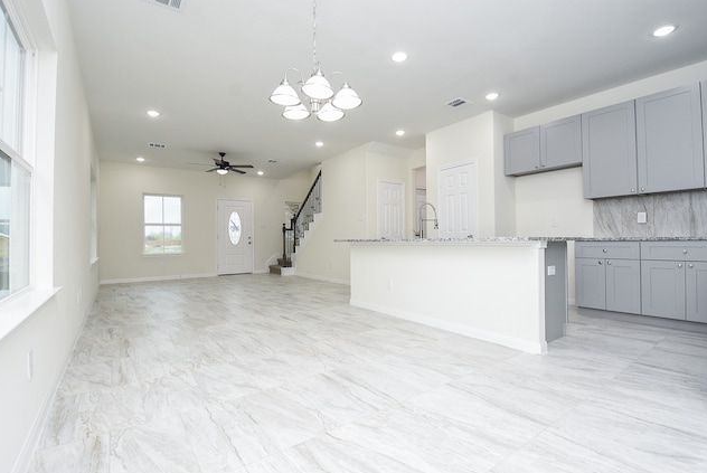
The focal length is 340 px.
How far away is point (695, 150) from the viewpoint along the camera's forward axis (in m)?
3.67

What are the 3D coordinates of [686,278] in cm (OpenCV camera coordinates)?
(345, 44, 360)

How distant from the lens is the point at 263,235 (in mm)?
10326

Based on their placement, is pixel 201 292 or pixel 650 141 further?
pixel 201 292

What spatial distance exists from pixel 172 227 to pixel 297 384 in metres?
8.06

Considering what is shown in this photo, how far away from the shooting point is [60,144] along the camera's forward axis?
258cm

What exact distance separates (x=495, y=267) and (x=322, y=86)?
2.29m

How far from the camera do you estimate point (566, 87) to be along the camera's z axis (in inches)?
179

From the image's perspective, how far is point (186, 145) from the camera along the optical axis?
699cm

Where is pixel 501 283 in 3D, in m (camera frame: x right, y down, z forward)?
(1.41, 0.45, 3.30)

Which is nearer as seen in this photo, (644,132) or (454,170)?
(644,132)

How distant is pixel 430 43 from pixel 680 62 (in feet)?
9.80

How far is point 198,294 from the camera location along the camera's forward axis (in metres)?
6.36

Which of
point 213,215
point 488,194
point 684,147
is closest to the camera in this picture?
point 684,147

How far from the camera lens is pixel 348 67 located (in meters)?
3.96

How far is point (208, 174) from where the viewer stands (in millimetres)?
9383

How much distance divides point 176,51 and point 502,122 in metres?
4.63

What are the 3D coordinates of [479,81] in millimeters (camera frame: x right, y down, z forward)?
(1580, -1953, 4346)

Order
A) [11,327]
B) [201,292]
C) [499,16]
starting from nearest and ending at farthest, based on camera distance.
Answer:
1. [11,327]
2. [499,16]
3. [201,292]

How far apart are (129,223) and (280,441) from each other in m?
8.48

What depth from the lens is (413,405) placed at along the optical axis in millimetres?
2067

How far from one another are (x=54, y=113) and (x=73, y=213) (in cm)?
135

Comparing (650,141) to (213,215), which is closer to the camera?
(650,141)
